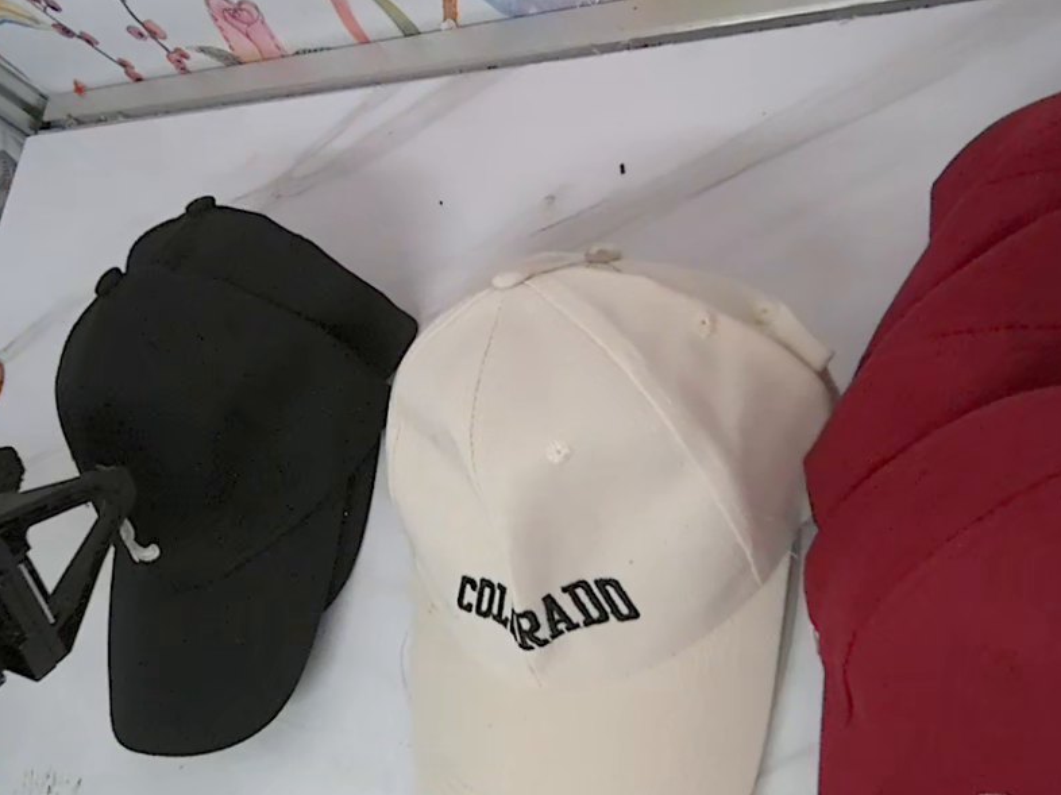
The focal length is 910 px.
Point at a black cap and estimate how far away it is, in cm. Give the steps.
Location: (238, 348)
Edges: (134, 748), (270, 220)
Size in the image = sqrt((270 - 134)^2 + (748 - 220)^2) = 545 px
True size ≈ 26.4 cm
Depth = focal length * true size / size in the image = 910 * 26.4 / 545 = 44.1 cm
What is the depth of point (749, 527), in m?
0.32
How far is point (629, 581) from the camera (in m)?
0.33
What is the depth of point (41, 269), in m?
0.67
